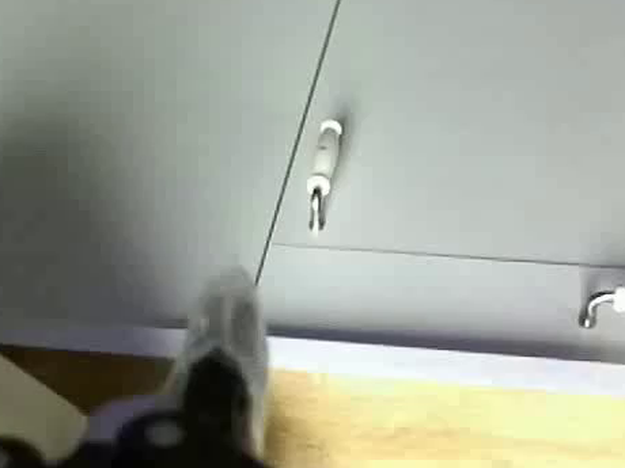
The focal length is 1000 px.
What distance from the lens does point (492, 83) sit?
0.946 meters

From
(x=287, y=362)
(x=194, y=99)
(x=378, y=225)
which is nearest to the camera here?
(x=287, y=362)

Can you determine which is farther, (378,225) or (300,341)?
(378,225)

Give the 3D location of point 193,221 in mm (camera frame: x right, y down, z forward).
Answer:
(-90, -9, 755)

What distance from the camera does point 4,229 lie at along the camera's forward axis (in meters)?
0.747

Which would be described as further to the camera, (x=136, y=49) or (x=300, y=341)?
(x=136, y=49)

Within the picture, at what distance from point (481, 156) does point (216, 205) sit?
9.03 inches

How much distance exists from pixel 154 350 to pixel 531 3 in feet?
2.192

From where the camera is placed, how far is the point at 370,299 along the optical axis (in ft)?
2.242

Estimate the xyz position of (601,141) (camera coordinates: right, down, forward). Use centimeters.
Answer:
(24.8, -7.9, 86.0)

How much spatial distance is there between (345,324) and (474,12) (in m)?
0.530

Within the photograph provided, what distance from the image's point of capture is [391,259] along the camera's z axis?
72.0 cm

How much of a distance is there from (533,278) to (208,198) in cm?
25.7

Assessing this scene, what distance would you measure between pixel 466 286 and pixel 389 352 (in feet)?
0.312

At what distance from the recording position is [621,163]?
83.1 centimetres

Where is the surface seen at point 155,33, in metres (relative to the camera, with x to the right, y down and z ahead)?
(-0.161, -0.206, 1.027)

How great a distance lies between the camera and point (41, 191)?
2.586ft

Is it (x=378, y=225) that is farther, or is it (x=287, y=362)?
(x=378, y=225)

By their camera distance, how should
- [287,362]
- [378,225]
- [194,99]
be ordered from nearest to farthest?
[287,362] < [378,225] < [194,99]

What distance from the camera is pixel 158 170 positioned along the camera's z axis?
32.10 inches

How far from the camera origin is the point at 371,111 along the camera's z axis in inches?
35.42

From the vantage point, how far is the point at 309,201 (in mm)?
776

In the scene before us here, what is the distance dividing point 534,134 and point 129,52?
1.328 feet
